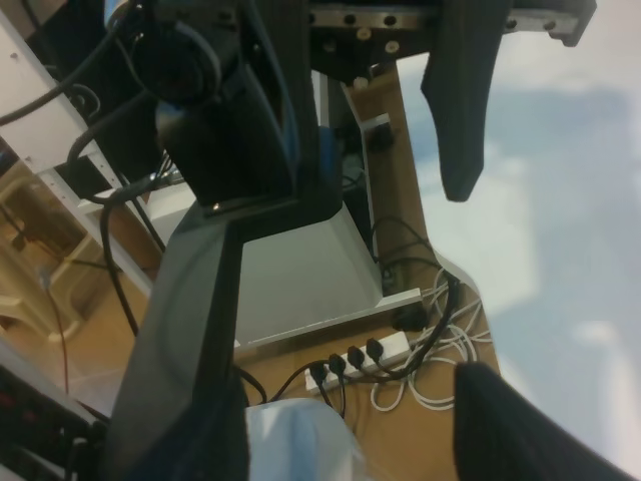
> From this vantage point, how far off is the surface at (76, 295) (centimeters)? Roughly is fine. Just the number.
140
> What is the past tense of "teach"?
Taught
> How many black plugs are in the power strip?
Four plugs
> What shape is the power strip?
It is a long, narrow rectangular block.
> Given 40 cm, is the white power strip at (395, 348) nearer the camera than that? True or false?
False.
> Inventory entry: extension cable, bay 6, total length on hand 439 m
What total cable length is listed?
The listed total length is 439 m.
> Please identify which of the surface at (54, 356) and the surface at (491, 310) is nearest the camera.
surface at (491, 310)
> Find the real distance, not the image one, between the surface at (522, 159) and the white power strip at (395, 348). Measure in centimeters. Roughly is fine. Just the number.
52
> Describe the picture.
A tilted view past dark robot parts shows a white surface on the right and, below, a brown floor with a power strip, tangled cables and a pale box-like unit.
